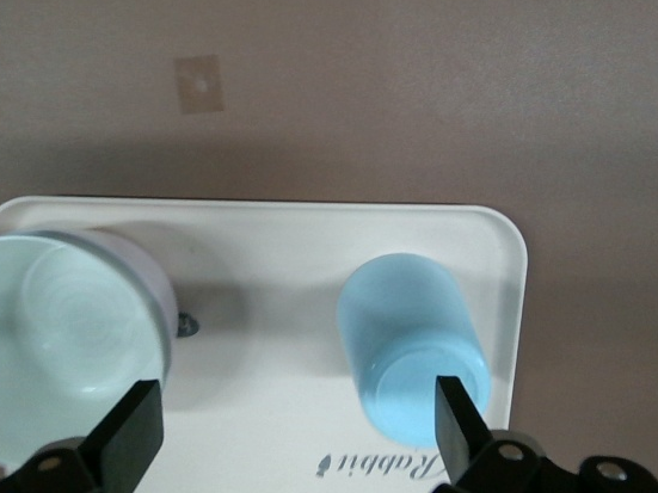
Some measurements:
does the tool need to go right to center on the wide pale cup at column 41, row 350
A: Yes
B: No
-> B: No
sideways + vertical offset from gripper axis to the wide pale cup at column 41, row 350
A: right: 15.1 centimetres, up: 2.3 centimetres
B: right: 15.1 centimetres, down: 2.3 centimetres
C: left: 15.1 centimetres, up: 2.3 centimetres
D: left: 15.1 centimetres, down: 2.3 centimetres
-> D: left: 15.1 centimetres, down: 2.3 centimetres
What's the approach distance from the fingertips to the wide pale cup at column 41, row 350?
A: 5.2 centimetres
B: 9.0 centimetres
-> B: 9.0 centimetres
